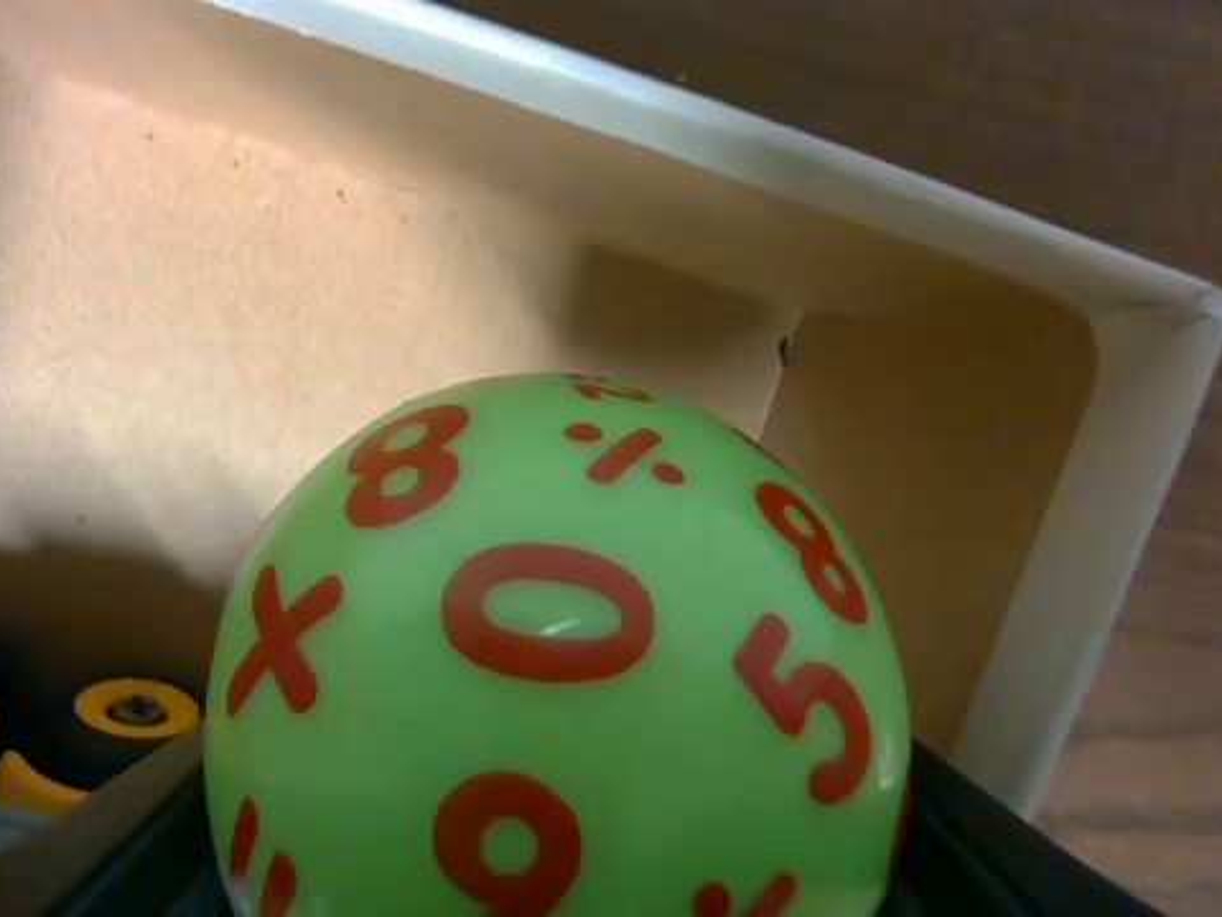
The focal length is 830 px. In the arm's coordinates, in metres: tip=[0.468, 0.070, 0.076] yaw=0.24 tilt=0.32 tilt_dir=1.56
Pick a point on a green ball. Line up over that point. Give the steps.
Green ball: pixel (556, 691)
Spot straight below the gripper: (521, 570)
Gap right in the picture ≈ -0.002 m
Gap up in the picture ≈ 0.021 m (measured parallel to the ground, though from here the point appears below the landing spot)
Picture right, in the arm's axes = (cos(yaw), sin(yaw)) = (cos(0.24), sin(0.24)) = (0.971, 0.238)
Picture up, in the arm's axes = (-sin(yaw), cos(yaw)) = (-0.238, 0.971)
Move = gap right × picture right + gap up × picture up = -0.002 × (0.971, 0.238) + 0.021 × (-0.238, 0.971) = (-0.007, 0.020) m
Goal = tip + move = (0.468, 0.070) + (-0.007, 0.020) = (0.461, 0.090) m
Length of the move = √((-0.007)² + 0.020²) = 0.021 m
Lined up to begin with (within 0.02 m)? 0.021 ≥ 0.02, so no
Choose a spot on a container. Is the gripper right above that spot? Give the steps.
Container: pixel (148, 227)
Spot straight below the gripper: (521, 570)
Gap right in the picture ≈ -0.074 m
Gap up in the picture ≈ 0.071 m
Picture right, in the arm's axes = (cos(yaw), sin(yaw)) = (cos(0.24), sin(0.24)) = (0.971, 0.238)
Picture up, in the arm's axes = (-sin(yaw), cos(yaw)) = (-0.238, 0.971)
Move = gap right × picture right + gap up × picture up = -0.074 × (0.971, 0.238) + 0.071 × (-0.238, 0.971) = (-0.089, 0.051) m
Goal = tip + move = (0.468, 0.070) + (-0.089, 0.051) = (0.379, 0.121) m
Length of the move = √((-0.089)² + 0.051²) = 0.103 m
Lined up (within 0.02 m)? 0.103 ≥ 0.02, so no
